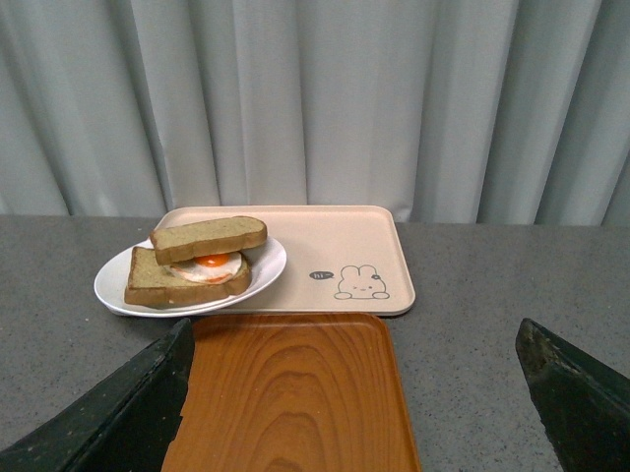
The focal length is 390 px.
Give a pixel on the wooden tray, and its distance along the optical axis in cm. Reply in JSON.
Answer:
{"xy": [290, 394], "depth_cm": 36.5}

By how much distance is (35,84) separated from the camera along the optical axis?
58.5cm

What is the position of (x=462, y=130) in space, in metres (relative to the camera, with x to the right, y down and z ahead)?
(0.221, -0.166, 0.589)

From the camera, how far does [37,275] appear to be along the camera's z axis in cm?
54.1

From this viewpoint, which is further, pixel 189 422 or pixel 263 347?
pixel 263 347

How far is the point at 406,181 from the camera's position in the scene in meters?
0.636

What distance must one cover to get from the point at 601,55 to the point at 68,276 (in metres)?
0.802

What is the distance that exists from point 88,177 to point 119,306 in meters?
0.335

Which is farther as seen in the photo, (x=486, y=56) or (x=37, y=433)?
(x=486, y=56)

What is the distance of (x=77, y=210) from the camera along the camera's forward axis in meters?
0.700

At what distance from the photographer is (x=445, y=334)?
1.428 ft

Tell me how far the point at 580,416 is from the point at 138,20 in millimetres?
598

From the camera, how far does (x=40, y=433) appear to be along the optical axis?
0.063m

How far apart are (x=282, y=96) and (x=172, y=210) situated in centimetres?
27.5

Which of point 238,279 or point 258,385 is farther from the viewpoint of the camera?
point 238,279

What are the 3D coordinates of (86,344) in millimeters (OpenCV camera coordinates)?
(-253, 115, 429)

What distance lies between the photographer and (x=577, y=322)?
452 millimetres

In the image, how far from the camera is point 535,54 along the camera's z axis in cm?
54.4
